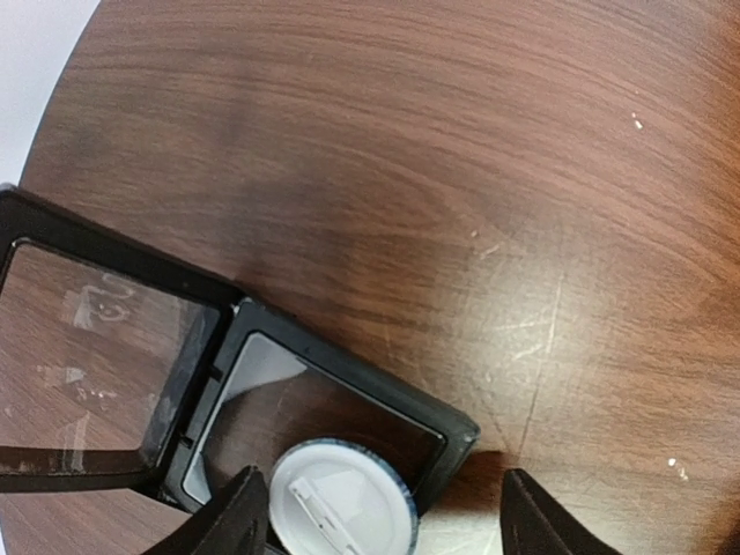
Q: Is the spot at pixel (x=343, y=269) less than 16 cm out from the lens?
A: Yep
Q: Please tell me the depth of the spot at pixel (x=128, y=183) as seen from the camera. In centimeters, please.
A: I'd say 11.1 cm.
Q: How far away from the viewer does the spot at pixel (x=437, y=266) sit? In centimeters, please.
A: 10.3 cm, roughly.
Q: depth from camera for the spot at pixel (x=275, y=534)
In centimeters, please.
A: Depth: 9.2 cm.
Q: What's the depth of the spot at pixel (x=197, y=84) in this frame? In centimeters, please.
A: Depth: 11.1 cm.
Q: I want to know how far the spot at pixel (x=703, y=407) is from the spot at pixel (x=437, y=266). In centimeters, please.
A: That's roughly 10.3 cm.
